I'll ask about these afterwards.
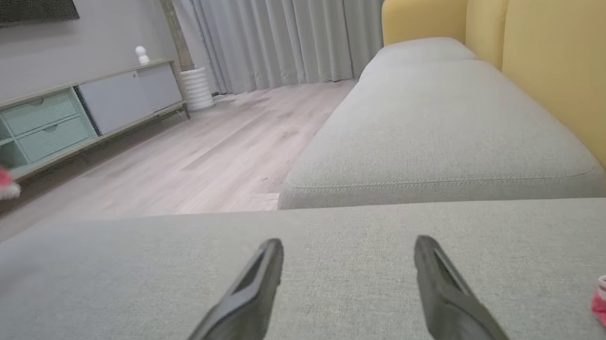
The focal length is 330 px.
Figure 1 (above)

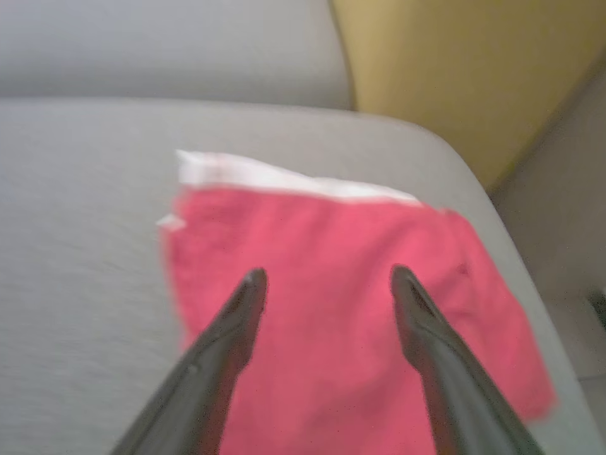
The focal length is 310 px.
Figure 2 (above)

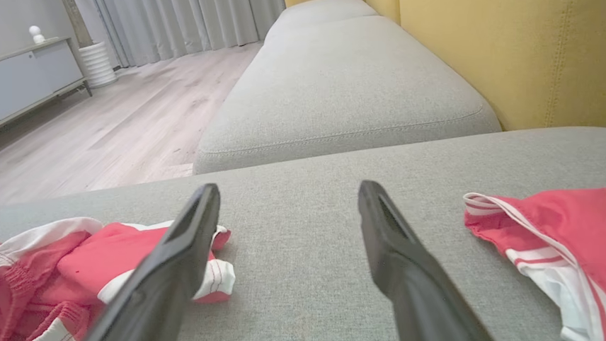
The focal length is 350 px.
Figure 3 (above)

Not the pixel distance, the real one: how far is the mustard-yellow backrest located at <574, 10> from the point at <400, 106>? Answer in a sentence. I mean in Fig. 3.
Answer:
The distance is about 26.0cm.
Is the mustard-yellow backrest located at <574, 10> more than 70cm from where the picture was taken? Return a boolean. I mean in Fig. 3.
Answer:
False
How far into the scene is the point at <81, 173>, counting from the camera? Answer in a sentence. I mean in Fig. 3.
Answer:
It's 150.3cm away.
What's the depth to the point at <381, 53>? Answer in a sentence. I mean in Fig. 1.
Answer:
It's roughly 213.6cm from the lens.
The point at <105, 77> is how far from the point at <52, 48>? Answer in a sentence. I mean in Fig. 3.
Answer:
It comes to 66.6cm.
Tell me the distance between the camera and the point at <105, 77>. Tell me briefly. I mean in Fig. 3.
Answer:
Roughly 311.4cm from the viewpoint.
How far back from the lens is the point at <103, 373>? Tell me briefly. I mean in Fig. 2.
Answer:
About 17.3cm from the camera.
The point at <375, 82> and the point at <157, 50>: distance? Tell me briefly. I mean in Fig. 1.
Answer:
Around 269.8cm, point to point.
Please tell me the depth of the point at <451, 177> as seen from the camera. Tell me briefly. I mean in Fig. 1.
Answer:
Depth: 50.2cm.
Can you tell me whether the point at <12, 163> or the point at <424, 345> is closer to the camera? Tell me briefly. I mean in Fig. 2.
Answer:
The point at <424, 345>.
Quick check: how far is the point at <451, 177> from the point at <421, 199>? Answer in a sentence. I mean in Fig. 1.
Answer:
The distance is about 5.8cm.
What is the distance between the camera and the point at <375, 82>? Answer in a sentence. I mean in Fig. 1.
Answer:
The depth is 119.7cm.
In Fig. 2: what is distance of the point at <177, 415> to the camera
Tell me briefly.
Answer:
5.8cm from the camera.
